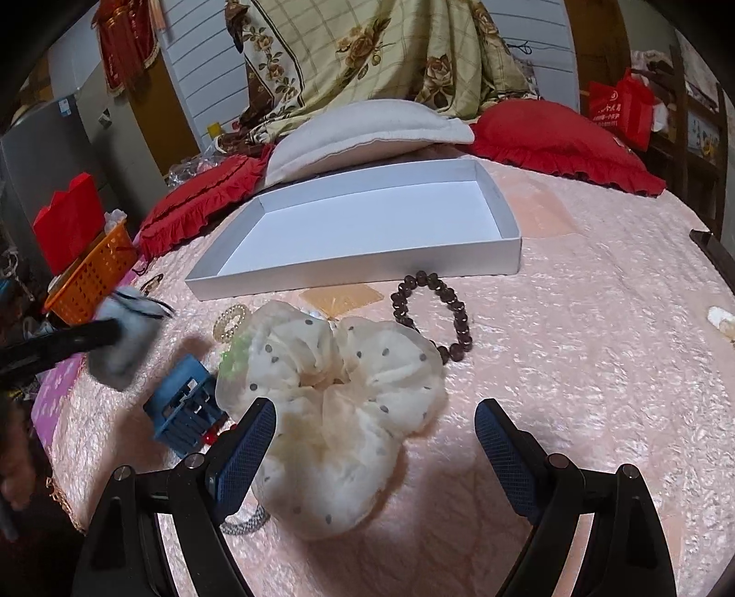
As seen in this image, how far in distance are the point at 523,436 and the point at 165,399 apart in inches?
8.45

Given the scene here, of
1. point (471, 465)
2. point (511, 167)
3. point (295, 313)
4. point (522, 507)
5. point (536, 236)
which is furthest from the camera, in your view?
point (511, 167)

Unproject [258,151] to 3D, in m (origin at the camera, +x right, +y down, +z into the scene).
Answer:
(-0.385, -0.601, 0.785)

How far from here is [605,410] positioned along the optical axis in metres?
0.115

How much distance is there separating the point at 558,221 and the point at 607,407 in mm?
205

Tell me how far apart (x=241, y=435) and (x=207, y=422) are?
105 millimetres

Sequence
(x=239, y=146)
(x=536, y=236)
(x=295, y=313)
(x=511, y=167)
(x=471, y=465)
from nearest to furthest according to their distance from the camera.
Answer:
(x=471, y=465) < (x=295, y=313) < (x=536, y=236) < (x=511, y=167) < (x=239, y=146)

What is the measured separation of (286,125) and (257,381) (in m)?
0.933

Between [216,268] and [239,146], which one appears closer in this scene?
[216,268]

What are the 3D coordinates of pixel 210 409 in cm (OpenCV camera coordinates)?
(-10.7, 5.6, 16.2)

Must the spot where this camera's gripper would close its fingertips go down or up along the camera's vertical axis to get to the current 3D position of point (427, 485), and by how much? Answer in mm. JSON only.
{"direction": "down", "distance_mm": 42}

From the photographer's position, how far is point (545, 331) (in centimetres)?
16.2

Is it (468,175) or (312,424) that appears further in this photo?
(468,175)

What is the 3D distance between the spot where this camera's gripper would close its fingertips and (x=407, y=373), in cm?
2.4

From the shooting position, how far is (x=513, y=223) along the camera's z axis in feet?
0.658

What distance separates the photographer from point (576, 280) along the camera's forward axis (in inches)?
7.15

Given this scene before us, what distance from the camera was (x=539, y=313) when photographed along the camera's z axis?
172 mm

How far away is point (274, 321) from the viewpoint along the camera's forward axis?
0.484ft

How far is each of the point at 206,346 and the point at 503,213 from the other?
30.1 centimetres

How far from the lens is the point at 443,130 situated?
1.168 feet

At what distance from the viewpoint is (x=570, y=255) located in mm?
201

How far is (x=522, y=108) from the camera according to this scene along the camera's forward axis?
0.354 m

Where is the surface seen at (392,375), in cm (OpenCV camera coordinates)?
(1.1, 2.5, 13.9)

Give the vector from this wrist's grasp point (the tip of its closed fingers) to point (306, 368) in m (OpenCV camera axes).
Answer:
(-0.033, -0.015, 0.010)

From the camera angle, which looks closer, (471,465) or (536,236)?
(471,465)

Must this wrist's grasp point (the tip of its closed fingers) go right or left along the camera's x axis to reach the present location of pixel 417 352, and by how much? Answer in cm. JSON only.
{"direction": "right", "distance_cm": 2.3}

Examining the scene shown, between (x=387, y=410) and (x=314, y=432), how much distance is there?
1.44 inches
